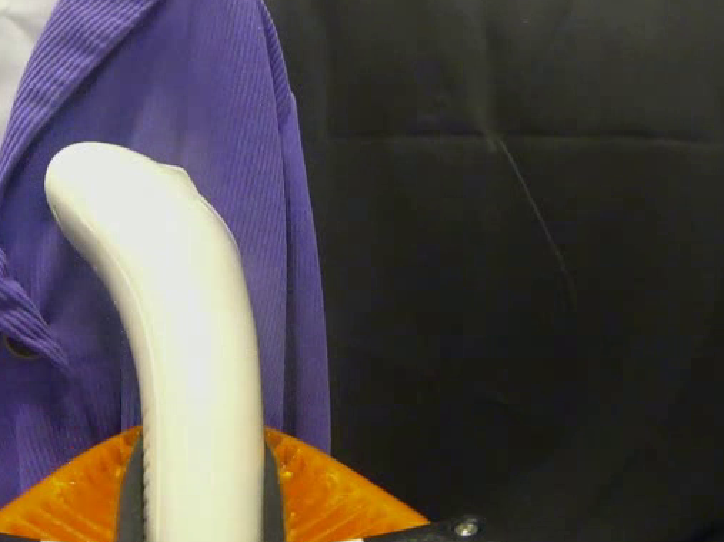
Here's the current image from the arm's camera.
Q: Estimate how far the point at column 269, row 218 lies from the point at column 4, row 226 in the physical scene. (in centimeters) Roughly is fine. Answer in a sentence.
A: The actual distance between the point at column 4, row 226 and the point at column 269, row 218 is close to 13 centimeters.
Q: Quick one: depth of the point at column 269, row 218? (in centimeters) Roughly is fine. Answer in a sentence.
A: Measured from the camera, the point at column 269, row 218 is 24 centimeters away.
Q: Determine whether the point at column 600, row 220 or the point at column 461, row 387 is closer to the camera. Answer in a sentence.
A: Looking at the point at column 600, row 220 and the point at column 461, row 387, the camera sits closer to the point at column 600, row 220.
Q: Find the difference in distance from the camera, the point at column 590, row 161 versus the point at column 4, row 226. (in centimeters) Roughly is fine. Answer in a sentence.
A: The point at column 590, row 161 is farther from the camera than the point at column 4, row 226 by 36 centimeters.
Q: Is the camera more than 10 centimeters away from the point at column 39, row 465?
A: Yes.
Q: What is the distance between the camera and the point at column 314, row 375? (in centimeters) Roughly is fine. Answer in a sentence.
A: The z-distance from the camera to the point at column 314, row 375 is 28 centimeters.
